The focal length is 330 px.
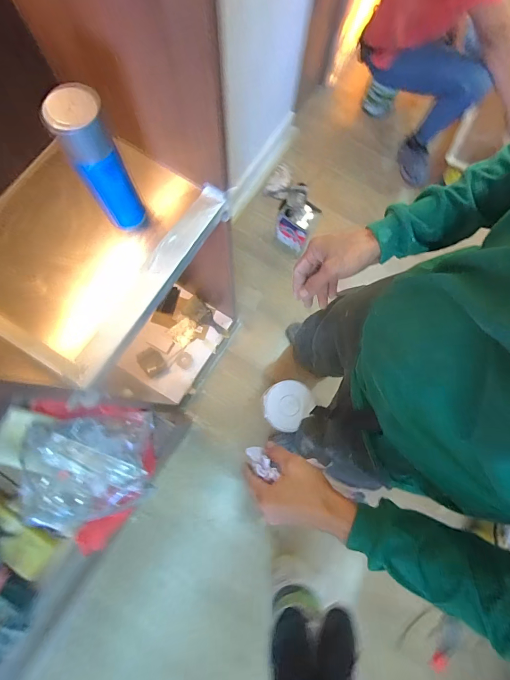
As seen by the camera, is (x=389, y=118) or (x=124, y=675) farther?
(x=389, y=118)

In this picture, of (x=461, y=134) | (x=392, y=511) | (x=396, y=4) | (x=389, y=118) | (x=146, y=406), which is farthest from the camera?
(x=389, y=118)

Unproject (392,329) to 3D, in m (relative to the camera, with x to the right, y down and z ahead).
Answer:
(0.161, -0.012, 0.388)

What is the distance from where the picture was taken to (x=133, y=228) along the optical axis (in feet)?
1.938

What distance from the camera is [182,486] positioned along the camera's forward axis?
4.184 ft

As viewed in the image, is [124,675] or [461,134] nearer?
[124,675]

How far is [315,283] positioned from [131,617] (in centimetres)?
145.8

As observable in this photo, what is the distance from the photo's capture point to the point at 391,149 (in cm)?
165.1

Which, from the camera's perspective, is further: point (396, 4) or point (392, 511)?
point (396, 4)

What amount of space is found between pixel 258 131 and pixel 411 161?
75.5 centimetres

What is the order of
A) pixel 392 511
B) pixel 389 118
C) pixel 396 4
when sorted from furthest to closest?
pixel 389 118
pixel 396 4
pixel 392 511

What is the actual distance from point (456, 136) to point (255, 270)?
995 mm

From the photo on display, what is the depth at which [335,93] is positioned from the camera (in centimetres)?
168.1

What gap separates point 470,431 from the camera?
0.281m

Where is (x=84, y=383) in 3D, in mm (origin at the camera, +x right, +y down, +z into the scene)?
(-269, 68, 522)

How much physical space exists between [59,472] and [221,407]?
0.644m

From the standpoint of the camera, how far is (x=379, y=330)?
411 millimetres

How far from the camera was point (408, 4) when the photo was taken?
114.2 cm

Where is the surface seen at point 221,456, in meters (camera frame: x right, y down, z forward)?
(-0.132, 0.463, 1.317)

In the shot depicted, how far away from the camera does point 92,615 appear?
3.908 feet

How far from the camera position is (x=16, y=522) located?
800mm

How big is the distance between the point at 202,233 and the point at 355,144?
4.888 ft

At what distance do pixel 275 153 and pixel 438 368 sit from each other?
64.65 inches
